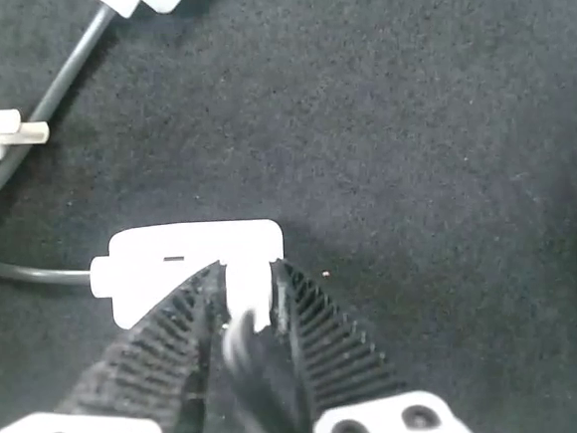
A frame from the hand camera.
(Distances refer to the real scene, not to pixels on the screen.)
If I drew a straight line from the point at (228, 201) to the point at (546, 309), how long would it be?

107 mm

The point at (512, 63) and the point at (570, 86): distance?

19 mm

Tell me how far into the scene the point at (228, 201) sits, measured from the camera.

139 mm

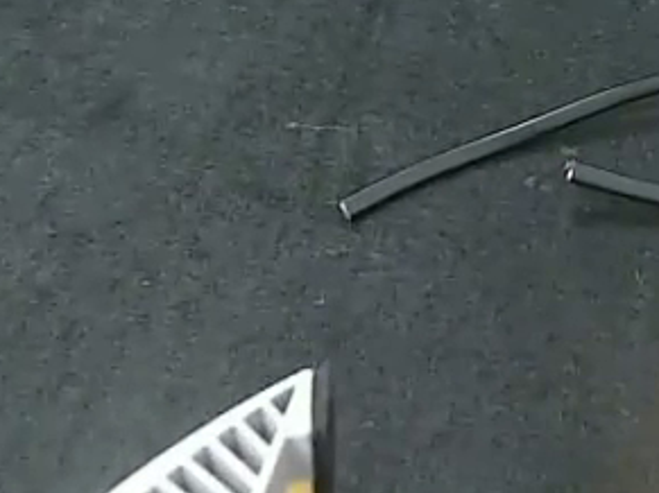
If I drew a straight line from the point at (546, 256) to the point at (5, 462), how long would it be?

123 mm

The point at (139, 347) and the point at (478, 476): distance?

76 mm

Tell me how far into the scene the point at (555, 7) sits, measured from the camera.

267 mm

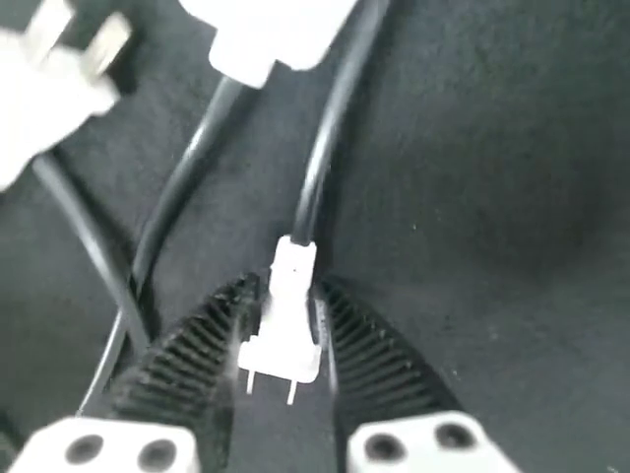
If I drew a straight line from the point at (201, 290) to the point at (371, 137), how long would it be?

66 mm

The point at (408, 136) and the point at (615, 208): distance?

57 mm

Tell me how far into the scene the point at (119, 202) sits, measured from the camera.

120 mm

